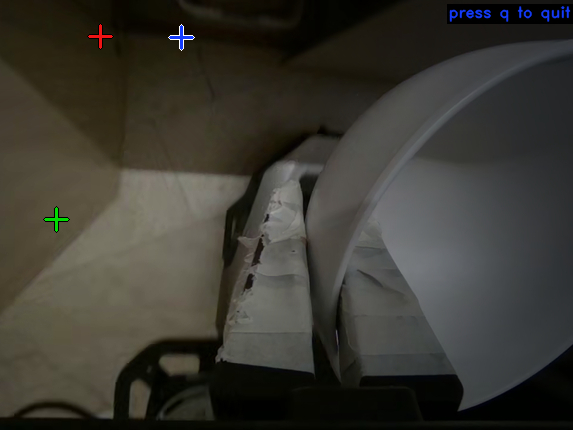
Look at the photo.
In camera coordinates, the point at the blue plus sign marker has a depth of 97.9 cm.
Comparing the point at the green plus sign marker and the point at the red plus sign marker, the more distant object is the point at the red plus sign marker.
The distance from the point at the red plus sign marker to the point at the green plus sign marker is 39.9 cm.
